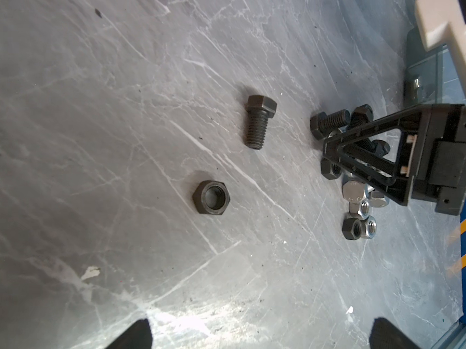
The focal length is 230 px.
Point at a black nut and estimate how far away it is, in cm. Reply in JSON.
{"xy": [209, 195], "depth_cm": 15.3}
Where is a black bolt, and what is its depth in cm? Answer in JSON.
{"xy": [262, 107], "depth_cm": 16.3}
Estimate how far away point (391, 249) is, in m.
0.324
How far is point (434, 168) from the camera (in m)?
0.158
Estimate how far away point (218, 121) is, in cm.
16.5
